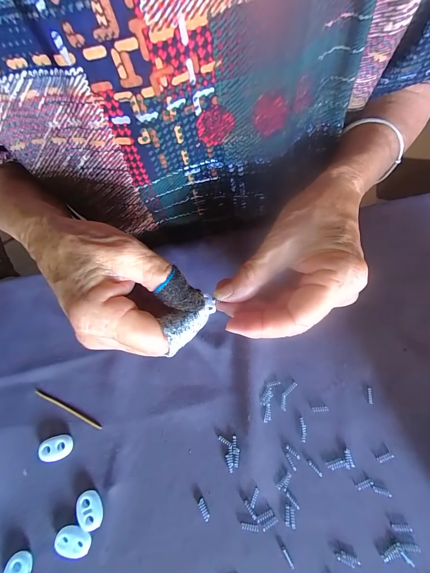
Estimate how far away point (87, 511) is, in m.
0.177
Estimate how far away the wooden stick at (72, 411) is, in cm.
20.1
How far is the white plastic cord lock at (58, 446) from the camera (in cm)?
19.2
